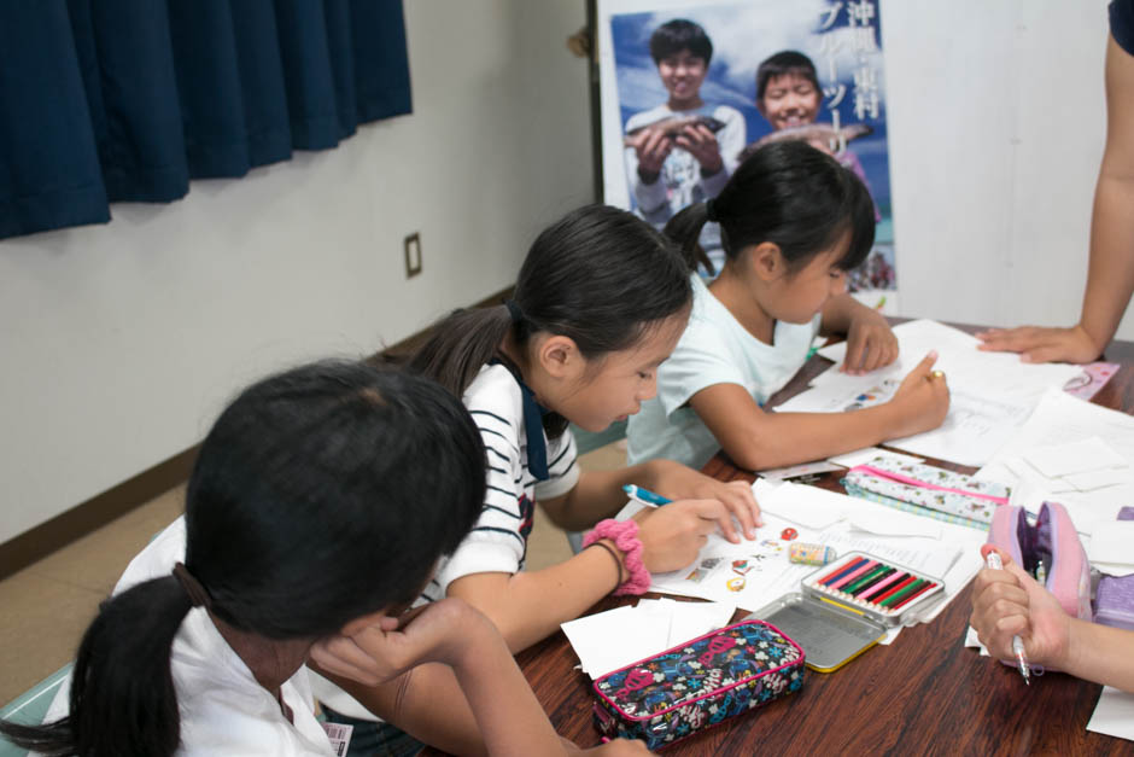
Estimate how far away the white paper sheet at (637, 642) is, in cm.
102.2
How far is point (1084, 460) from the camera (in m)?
1.339
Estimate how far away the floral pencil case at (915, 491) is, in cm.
127.3
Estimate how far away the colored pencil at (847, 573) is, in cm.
107.9
